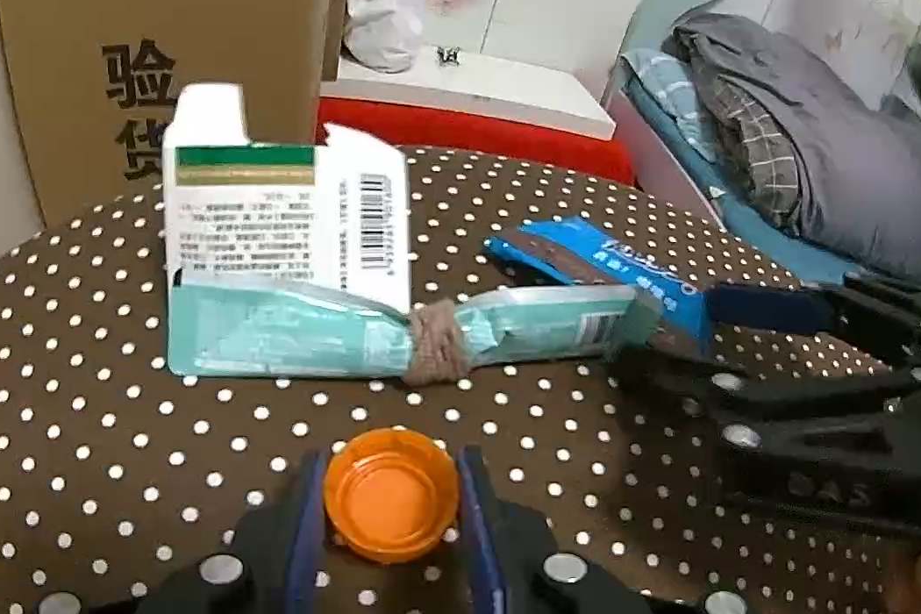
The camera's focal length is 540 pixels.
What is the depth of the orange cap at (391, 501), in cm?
12.6
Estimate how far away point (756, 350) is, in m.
0.197
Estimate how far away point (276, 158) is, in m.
0.141
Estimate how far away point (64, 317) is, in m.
0.154
